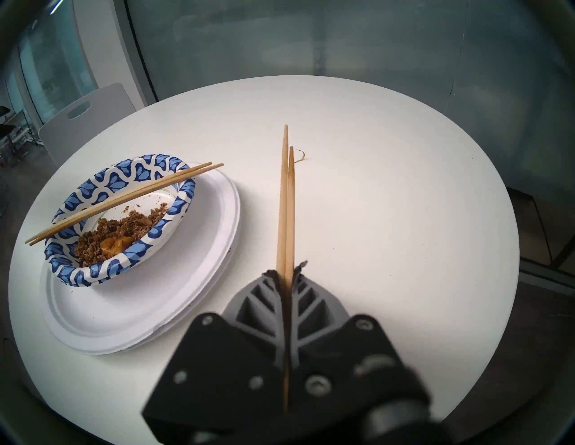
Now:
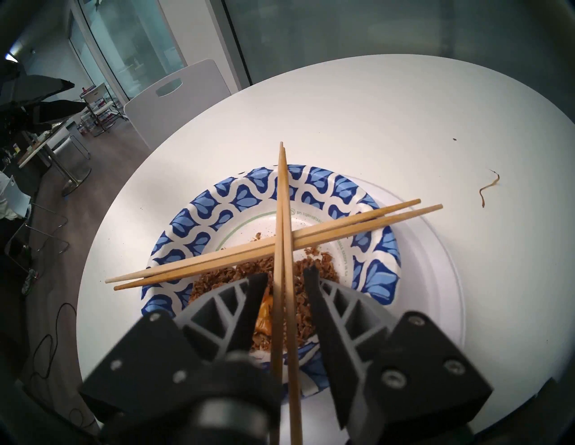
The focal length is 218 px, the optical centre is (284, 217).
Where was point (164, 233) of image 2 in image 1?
[60, 209]
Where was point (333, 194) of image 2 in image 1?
[169, 169]
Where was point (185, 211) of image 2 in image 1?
[73, 193]
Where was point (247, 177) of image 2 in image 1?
[116, 166]
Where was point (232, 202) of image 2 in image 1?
[107, 185]
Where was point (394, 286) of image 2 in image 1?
[181, 206]
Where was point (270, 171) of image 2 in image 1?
[132, 161]
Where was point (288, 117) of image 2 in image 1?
[171, 128]
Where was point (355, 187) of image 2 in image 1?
[179, 161]
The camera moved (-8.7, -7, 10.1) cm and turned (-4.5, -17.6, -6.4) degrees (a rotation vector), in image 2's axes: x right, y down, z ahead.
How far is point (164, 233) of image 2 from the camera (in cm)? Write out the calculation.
In image 1: (60, 209)
Lens distortion: too large to triangulate
Depth by eye ≈ 18.1 cm
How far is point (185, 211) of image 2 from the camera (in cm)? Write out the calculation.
In image 1: (73, 193)
Lens distortion: too large to triangulate
Depth by eye ≈ 19.3 cm
